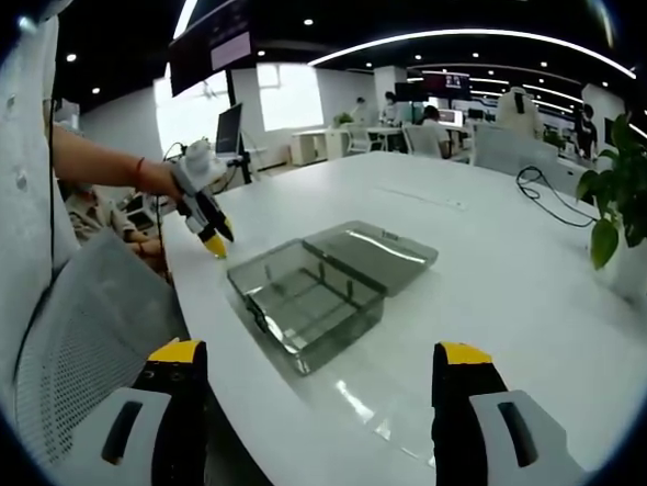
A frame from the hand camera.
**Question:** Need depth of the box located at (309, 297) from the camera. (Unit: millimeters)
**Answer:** That's 286 mm.

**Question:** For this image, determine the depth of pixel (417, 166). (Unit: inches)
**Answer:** Estimated at 34.9 in.

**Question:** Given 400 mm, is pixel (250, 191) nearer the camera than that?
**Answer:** No

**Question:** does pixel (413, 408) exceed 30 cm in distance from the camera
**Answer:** No

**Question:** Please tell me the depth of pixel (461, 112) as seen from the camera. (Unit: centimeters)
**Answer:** Approximately 207.1 cm.

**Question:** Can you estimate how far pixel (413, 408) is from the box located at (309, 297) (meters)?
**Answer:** That's roughly 0.182 m.

